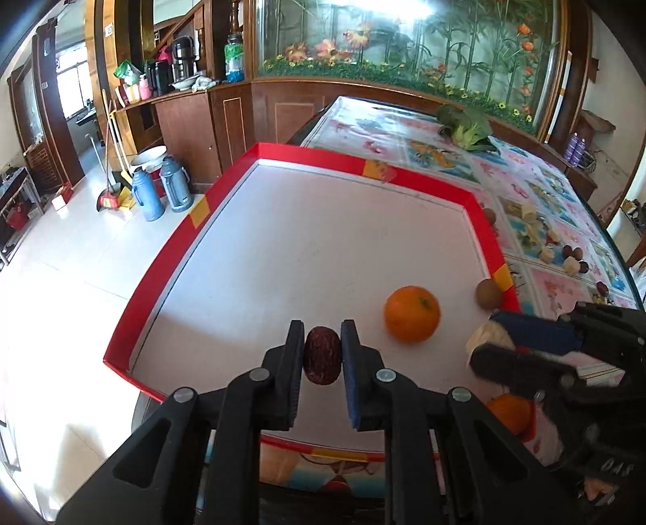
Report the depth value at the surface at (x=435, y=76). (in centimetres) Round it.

95 cm

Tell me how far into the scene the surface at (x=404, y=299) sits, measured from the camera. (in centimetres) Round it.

14 cm

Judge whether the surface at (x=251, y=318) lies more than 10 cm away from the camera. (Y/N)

Y

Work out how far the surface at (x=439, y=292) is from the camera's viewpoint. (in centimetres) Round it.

18 cm

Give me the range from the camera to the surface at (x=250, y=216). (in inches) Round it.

8 in

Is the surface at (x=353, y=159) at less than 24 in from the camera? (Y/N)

Y

